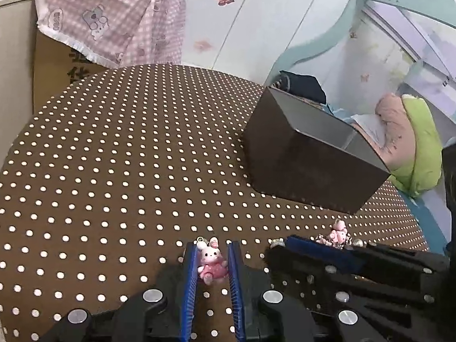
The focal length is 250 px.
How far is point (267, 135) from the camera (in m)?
0.22
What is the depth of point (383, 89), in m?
1.62
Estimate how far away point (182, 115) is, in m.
0.27
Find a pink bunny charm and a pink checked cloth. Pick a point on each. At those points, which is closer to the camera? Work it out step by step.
Pink bunny charm: pixel (212, 268), depth ≈ 12.6 cm
Pink checked cloth: pixel (123, 17), depth ≈ 60.7 cm
Comparison: 12.6 < 60.7
Closer to the camera: pink bunny charm
